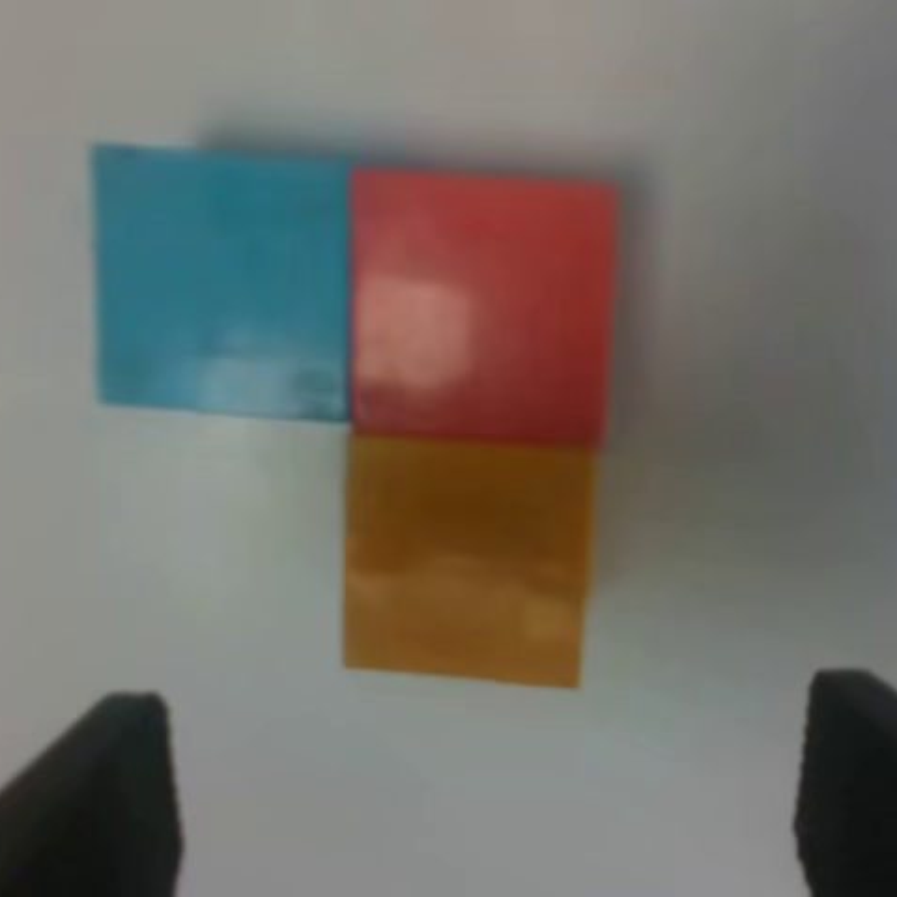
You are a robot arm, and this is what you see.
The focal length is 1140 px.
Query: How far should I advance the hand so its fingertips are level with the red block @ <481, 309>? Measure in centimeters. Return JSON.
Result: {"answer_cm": 7.2}
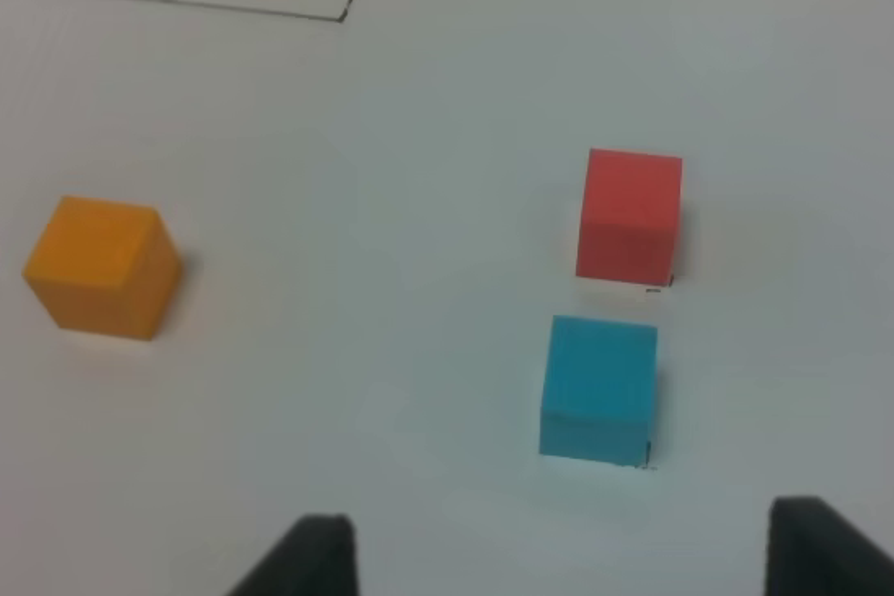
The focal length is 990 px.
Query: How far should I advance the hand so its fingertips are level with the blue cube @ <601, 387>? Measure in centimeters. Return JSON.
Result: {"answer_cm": 22.8}
